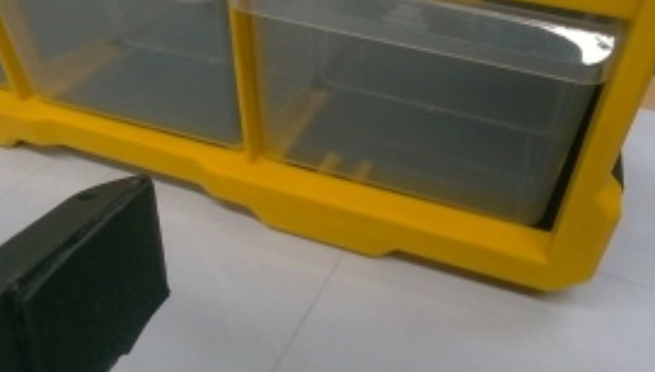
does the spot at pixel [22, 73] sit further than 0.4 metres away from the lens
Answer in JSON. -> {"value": false}
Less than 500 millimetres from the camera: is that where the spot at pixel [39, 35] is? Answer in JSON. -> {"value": true}
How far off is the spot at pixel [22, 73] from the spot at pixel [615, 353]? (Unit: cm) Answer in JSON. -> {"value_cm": 26.9}
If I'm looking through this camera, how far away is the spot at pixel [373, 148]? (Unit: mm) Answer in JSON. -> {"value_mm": 193}
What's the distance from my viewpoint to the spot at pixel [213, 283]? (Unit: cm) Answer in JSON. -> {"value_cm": 20.3}
